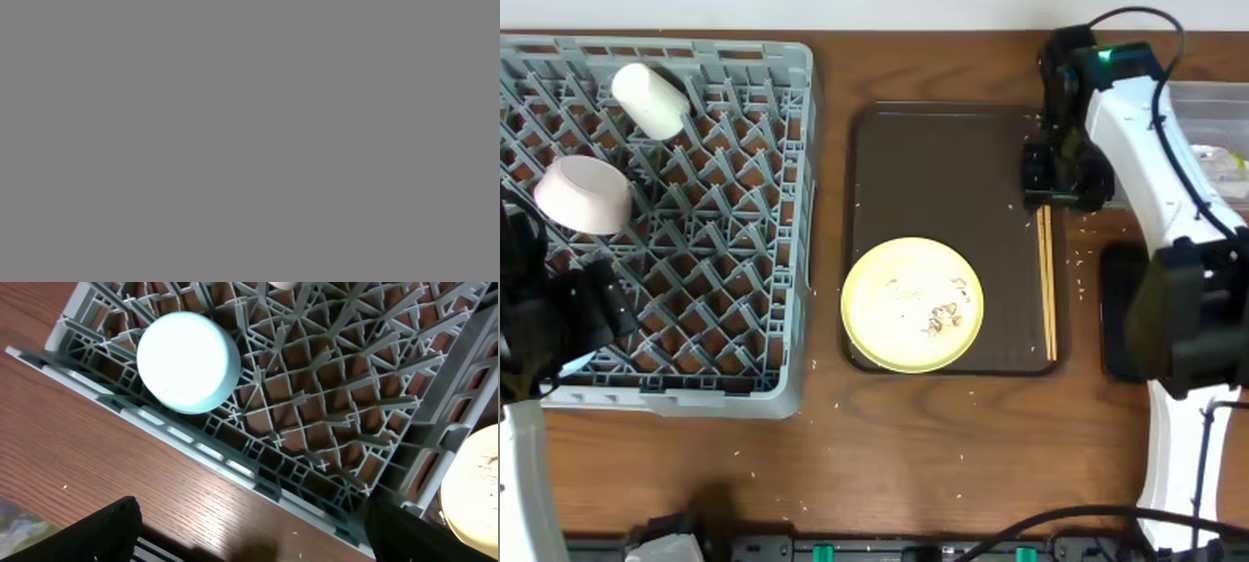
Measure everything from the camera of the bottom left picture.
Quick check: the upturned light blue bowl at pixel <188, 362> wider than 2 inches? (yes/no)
Yes.
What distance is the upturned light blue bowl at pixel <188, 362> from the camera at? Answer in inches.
Around 10 inches.
